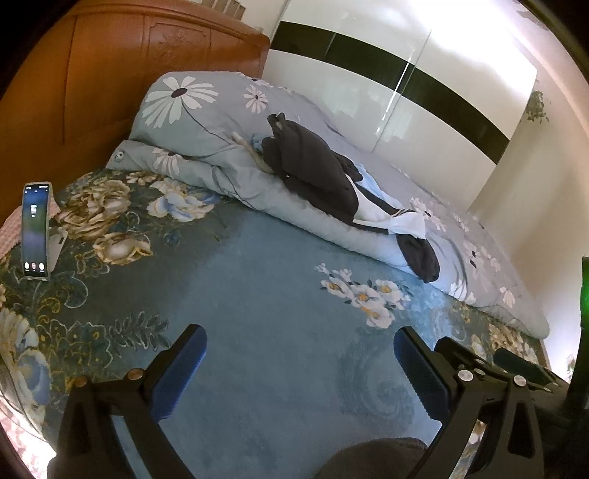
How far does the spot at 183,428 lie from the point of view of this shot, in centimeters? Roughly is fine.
Around 19 cm.
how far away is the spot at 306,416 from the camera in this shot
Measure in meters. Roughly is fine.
Around 0.25 m.
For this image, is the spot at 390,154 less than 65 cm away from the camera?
No.
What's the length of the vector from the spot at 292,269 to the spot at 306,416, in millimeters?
Around 272 mm.
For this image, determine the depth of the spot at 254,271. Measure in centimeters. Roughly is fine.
Around 41 cm.
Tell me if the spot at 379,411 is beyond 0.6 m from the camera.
No.
